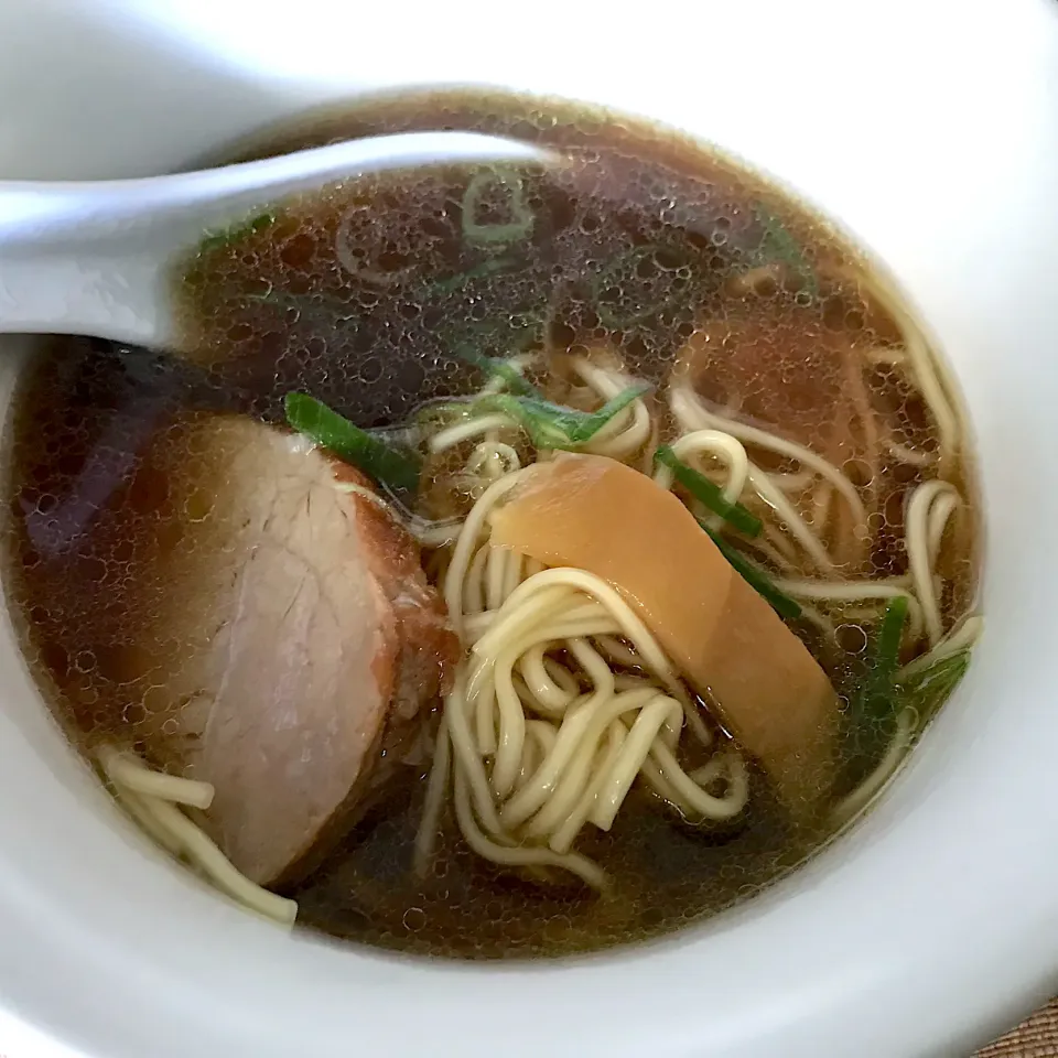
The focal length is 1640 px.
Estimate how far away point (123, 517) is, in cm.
24.3
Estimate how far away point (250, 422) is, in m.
0.250
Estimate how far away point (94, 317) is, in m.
0.246
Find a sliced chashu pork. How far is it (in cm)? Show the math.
Pixel: (281, 638)
Edges: (251, 420), (304, 870)
Size in the image = √((304 - 251)² + (870 - 420)²) = 453 px
True size ≈ 6.3 cm
Distance = focal length × true size / size in the image = 1640 × 6.3 / 453 = 22.8 cm
